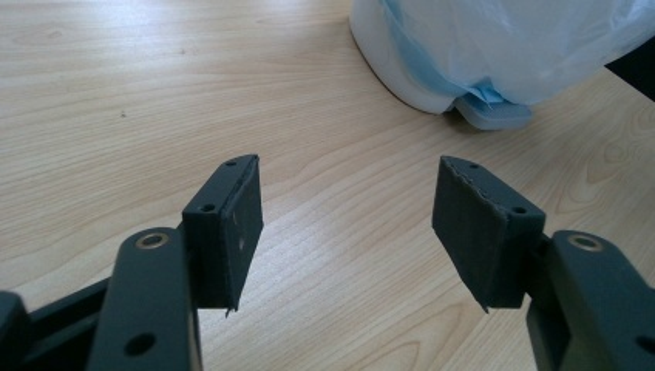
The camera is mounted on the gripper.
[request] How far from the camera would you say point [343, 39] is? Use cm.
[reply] about 33.5 cm
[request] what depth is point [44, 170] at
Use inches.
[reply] about 7.0 in
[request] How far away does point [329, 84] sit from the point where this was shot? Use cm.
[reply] about 28.8 cm
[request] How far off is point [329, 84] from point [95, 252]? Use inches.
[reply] about 8.2 in
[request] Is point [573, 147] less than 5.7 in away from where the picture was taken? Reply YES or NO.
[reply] NO
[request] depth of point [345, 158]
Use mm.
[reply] about 243 mm
